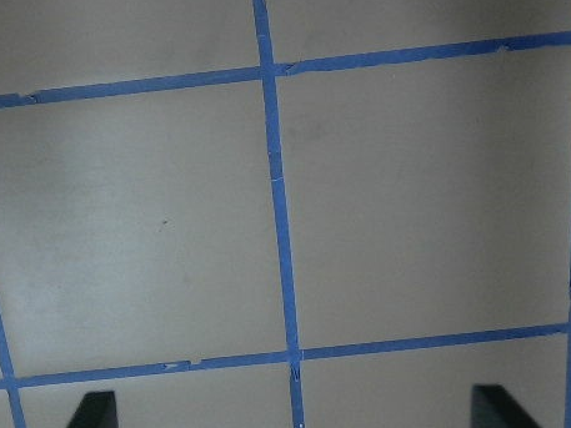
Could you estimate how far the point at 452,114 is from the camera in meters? about 0.451 m
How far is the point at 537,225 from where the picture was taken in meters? about 0.481 m
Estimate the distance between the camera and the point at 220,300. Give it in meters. about 0.481 m
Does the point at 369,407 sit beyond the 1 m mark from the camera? no
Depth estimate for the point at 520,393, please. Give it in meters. about 0.523 m
